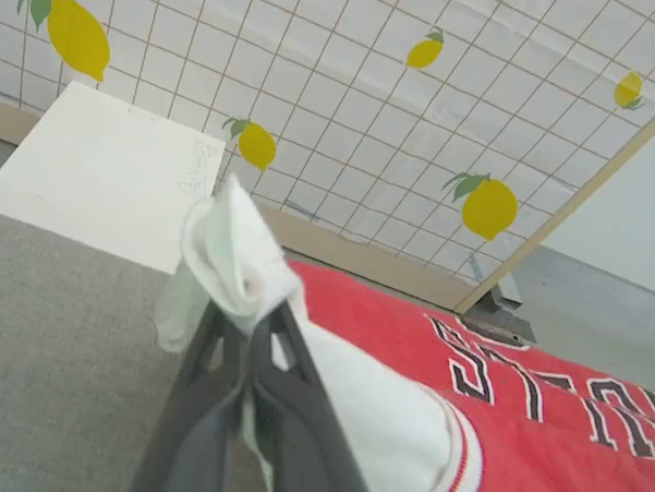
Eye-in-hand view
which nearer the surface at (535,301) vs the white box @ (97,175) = The white box @ (97,175)
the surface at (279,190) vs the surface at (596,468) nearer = The surface at (596,468)
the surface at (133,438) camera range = 16.9 cm
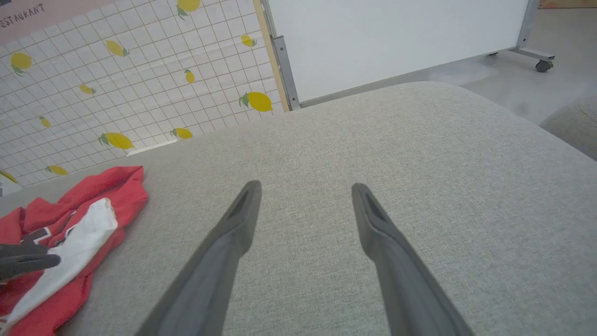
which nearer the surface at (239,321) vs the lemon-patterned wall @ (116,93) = The surface at (239,321)
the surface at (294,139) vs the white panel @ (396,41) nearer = The surface at (294,139)
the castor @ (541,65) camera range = 101.5 cm
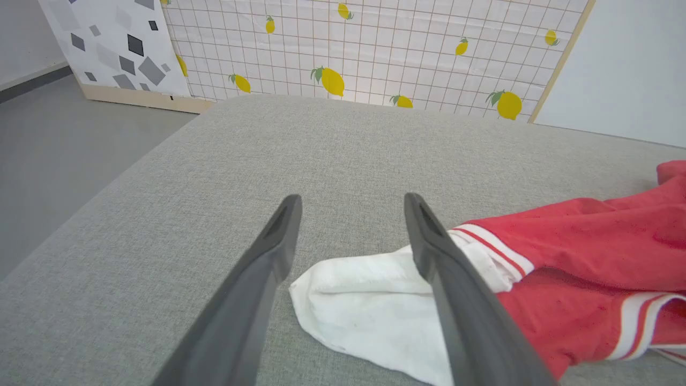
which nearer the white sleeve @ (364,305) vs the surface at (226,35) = The white sleeve @ (364,305)
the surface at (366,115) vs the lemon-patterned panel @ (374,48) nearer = The surface at (366,115)
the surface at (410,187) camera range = 24.5 cm
